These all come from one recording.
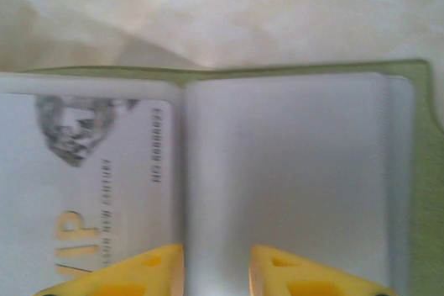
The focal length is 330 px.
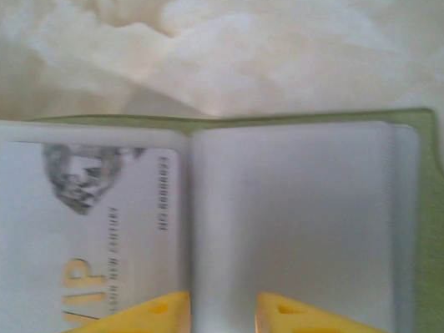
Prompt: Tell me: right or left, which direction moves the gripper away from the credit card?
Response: Right.

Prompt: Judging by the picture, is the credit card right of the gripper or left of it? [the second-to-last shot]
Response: Left.

